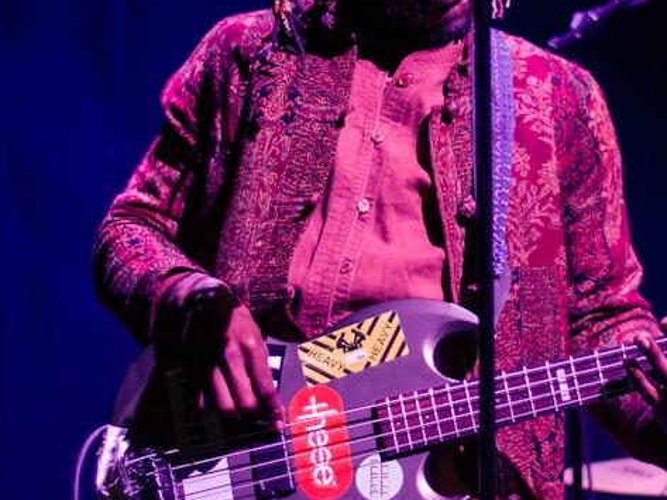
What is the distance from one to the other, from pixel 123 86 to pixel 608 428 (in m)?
3.50

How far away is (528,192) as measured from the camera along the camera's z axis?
2.48m

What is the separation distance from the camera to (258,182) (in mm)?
2489

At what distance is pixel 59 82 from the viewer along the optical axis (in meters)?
5.57

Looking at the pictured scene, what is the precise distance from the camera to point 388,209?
247cm

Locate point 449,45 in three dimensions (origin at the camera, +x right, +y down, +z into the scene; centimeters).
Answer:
(21, -38, 258)

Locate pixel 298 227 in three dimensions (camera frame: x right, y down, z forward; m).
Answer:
(-0.06, -0.04, 2.47)

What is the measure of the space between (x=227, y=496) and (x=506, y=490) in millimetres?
470

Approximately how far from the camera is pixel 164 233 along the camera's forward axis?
258 cm

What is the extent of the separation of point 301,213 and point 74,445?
3.34m

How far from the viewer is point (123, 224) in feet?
8.33

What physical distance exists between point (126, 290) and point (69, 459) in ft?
10.7

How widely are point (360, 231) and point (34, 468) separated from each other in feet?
11.1

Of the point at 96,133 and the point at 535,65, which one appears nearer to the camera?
the point at 535,65

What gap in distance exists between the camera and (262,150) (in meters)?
2.50

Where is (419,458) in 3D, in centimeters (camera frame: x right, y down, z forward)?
(15, 35, 238)

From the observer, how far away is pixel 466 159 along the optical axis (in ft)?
8.05

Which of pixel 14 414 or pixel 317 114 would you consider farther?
pixel 14 414

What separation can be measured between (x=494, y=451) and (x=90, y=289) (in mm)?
3803

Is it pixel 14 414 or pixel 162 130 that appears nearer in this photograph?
pixel 162 130

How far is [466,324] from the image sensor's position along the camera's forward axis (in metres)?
2.34
